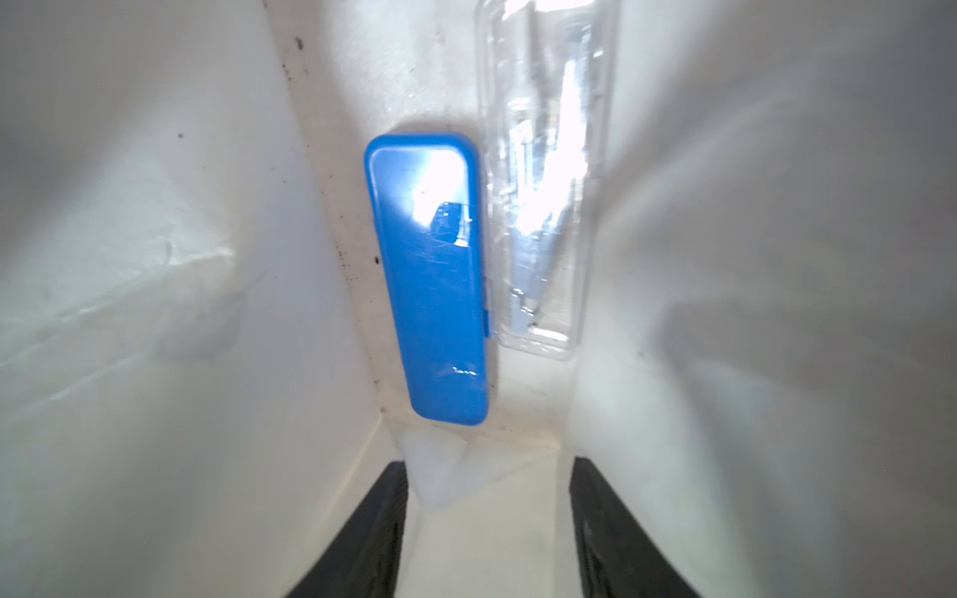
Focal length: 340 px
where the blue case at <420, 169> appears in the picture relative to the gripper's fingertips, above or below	above
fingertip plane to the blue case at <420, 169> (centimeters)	8.5
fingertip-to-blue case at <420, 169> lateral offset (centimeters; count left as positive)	+2.5
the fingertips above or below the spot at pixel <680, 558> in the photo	above
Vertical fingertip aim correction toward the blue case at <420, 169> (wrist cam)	up
